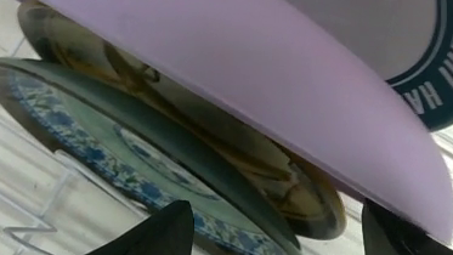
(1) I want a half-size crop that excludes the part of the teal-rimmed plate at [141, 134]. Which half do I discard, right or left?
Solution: left
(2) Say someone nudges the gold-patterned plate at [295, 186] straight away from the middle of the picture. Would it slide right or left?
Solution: right
